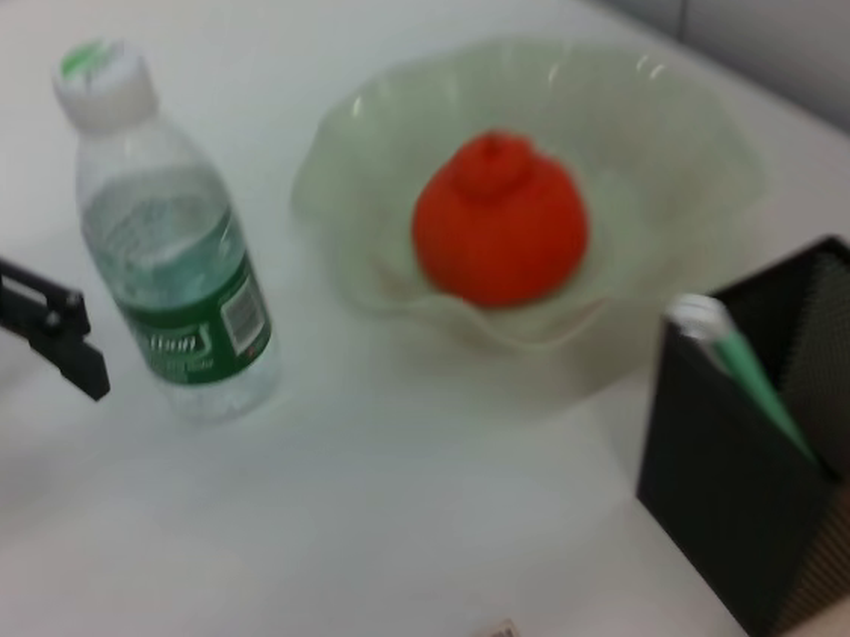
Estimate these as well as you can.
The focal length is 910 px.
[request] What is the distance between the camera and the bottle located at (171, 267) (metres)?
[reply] 0.346 metres
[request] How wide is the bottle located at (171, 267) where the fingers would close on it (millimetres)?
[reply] 58 millimetres
